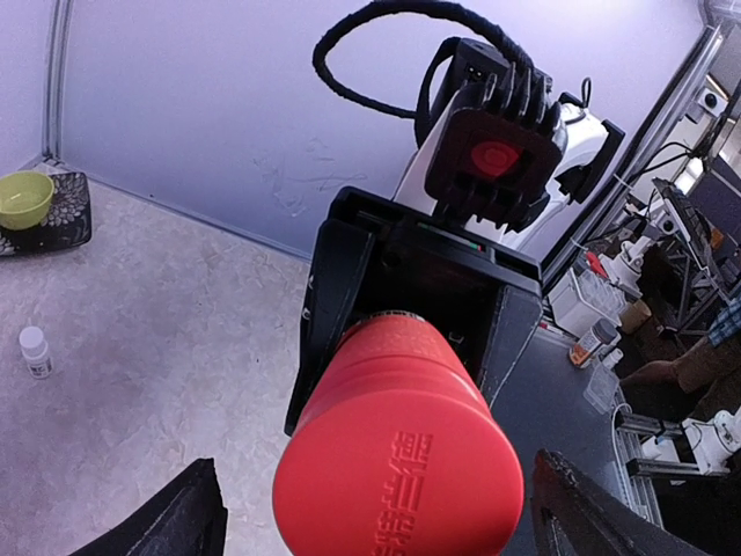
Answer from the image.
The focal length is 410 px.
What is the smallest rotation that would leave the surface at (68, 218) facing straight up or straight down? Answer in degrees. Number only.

9

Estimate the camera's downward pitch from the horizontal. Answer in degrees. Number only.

37

